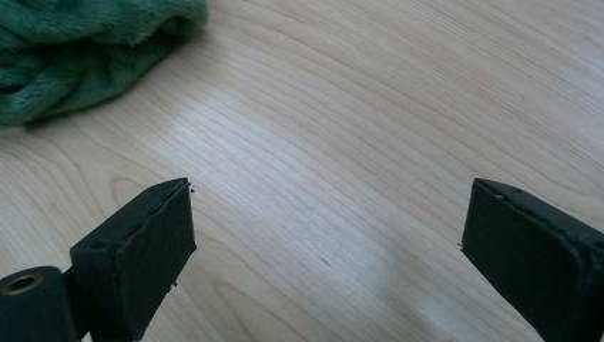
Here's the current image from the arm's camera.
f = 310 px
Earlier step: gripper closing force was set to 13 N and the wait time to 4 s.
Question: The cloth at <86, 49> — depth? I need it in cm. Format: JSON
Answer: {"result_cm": 13.5}

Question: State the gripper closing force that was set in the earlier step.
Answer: 13 N

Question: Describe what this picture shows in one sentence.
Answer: A gripper with two dark jaws is open above a light wood-grain surface, with a fuzzy green cloth in the upper left corner.

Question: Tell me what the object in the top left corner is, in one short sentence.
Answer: It is a fuzzy green cloth.

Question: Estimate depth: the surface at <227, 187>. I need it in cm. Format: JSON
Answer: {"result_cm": 13.5}

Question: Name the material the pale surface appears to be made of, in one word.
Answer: Wood

